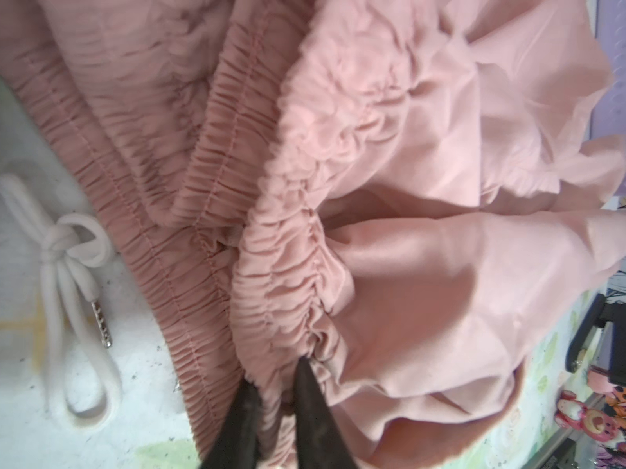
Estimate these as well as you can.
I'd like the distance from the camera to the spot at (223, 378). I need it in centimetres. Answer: Approximately 9.7 cm.
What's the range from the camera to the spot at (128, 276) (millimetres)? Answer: Approximately 100 mm.
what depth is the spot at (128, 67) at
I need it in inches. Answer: Approximately 2.8 in.
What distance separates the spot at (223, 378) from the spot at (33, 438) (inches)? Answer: Approximately 2.9 in.
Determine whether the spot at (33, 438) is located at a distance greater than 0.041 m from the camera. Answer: Yes.
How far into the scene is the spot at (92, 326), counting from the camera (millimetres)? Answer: Approximately 95 mm.
